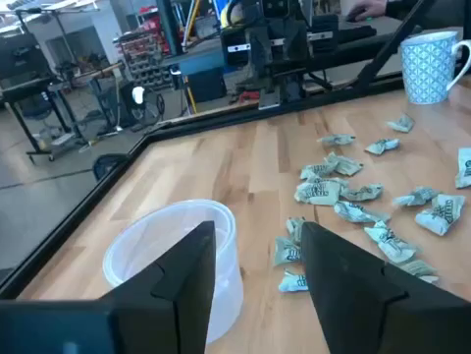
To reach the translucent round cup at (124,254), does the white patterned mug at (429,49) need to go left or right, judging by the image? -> left
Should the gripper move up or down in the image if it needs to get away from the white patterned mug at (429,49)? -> down
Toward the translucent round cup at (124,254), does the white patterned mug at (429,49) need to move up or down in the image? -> down
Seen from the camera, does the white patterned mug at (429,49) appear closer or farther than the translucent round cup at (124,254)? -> farther
